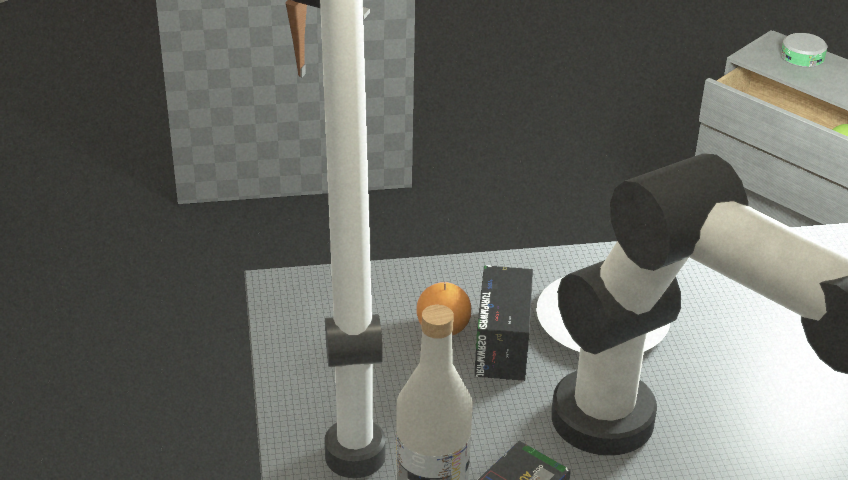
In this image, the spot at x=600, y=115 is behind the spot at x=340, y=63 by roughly two hundred twenty-one centimetres.
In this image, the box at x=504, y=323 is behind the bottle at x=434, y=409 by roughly thirty centimetres.
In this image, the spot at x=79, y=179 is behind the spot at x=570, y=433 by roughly one hundred sixty-seven centimetres.
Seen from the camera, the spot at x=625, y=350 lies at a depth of one hundred fifty centimetres.
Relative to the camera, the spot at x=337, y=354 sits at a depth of one hundred forty-two centimetres.
